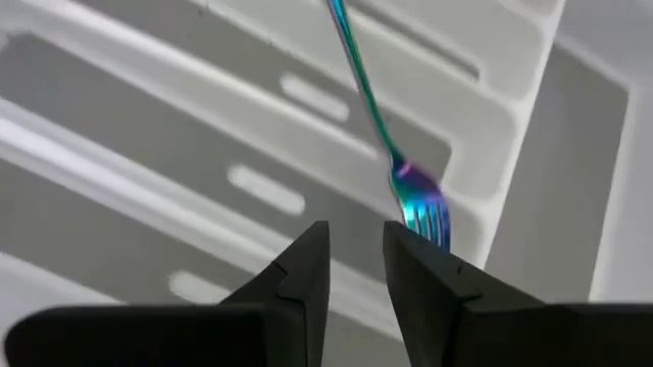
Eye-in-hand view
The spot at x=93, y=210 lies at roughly 161 mm from the camera.
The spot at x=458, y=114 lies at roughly 219 mm from the camera.
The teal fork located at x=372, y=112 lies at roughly 209 mm from the camera.
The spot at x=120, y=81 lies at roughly 177 mm from the camera.
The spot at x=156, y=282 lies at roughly 161 mm from the camera.
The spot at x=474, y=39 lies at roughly 230 mm from the camera.
